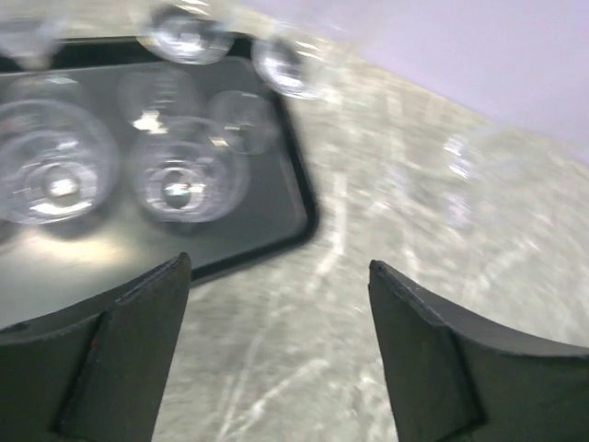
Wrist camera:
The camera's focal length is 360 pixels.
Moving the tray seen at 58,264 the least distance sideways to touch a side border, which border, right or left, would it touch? left
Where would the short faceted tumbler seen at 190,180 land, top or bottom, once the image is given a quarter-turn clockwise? top
